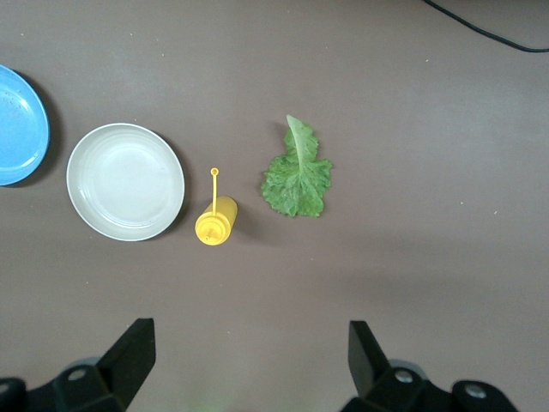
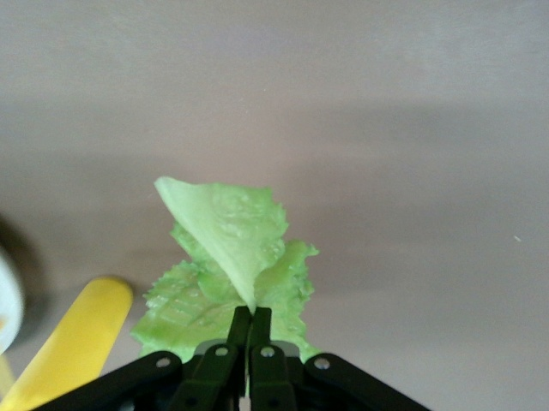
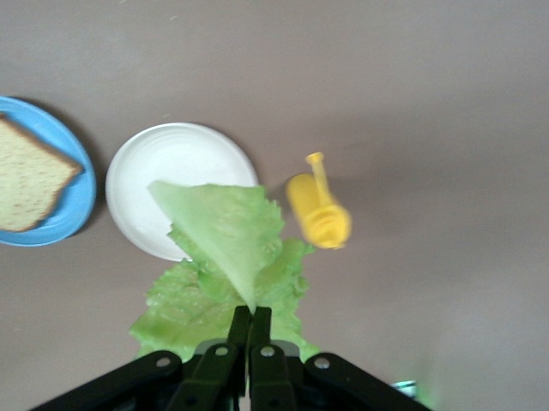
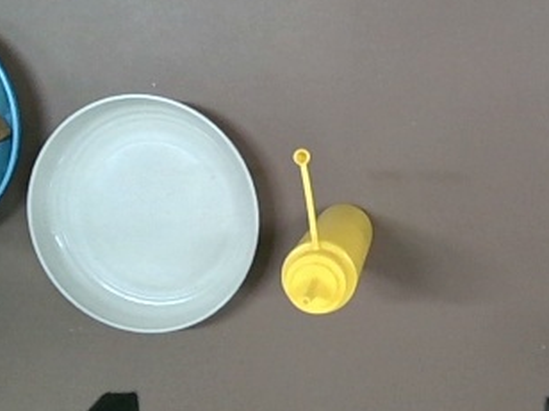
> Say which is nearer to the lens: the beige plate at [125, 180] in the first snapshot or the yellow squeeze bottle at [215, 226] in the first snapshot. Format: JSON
{"value": "yellow squeeze bottle"}
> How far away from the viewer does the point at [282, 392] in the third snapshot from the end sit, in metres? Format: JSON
{"value_m": 0.090}
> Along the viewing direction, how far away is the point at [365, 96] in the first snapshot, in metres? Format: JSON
{"value_m": 0.552}
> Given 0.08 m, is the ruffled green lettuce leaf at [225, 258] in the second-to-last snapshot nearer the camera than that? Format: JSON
{"value": false}
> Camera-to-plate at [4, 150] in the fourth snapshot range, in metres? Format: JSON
{"value_m": 0.633}
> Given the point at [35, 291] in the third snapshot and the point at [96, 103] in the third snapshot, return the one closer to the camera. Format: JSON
{"value": "point at [96, 103] in the third snapshot"}
